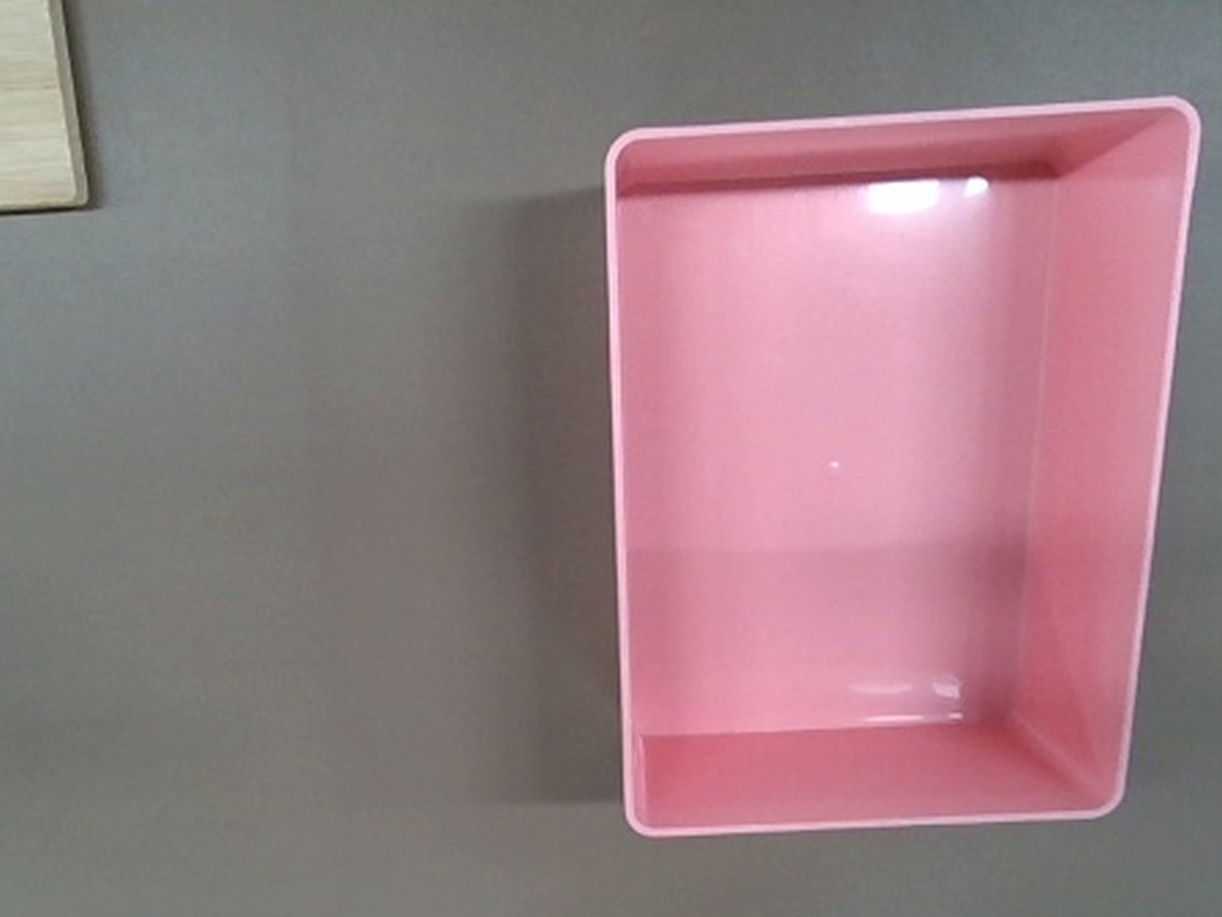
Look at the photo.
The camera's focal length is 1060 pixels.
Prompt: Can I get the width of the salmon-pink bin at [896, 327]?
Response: Close to 10.0 inches.

